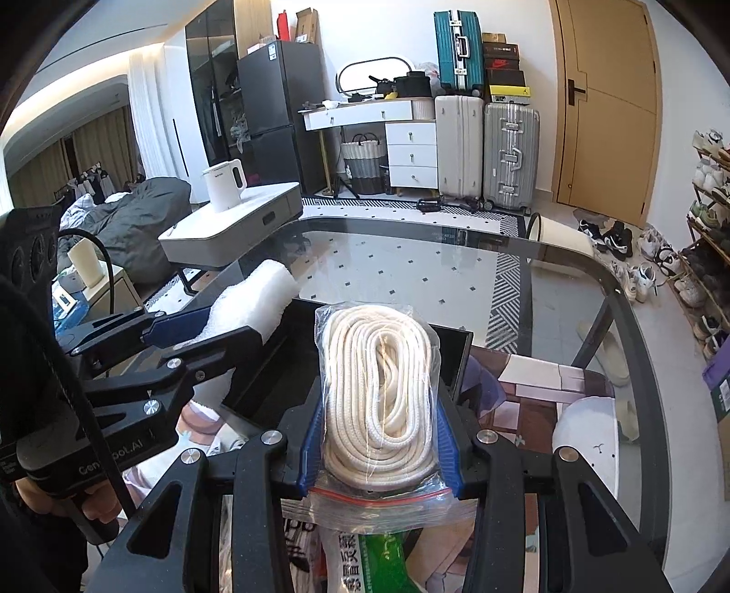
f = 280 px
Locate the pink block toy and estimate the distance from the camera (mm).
The camera can't see the pink block toy from here.
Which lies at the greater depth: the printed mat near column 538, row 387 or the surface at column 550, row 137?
When the printed mat near column 538, row 387 and the surface at column 550, row 137 are compared by camera distance, the farther is the surface at column 550, row 137.
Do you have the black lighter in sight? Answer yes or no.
No.
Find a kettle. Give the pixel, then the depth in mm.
column 223, row 182, 1034 mm
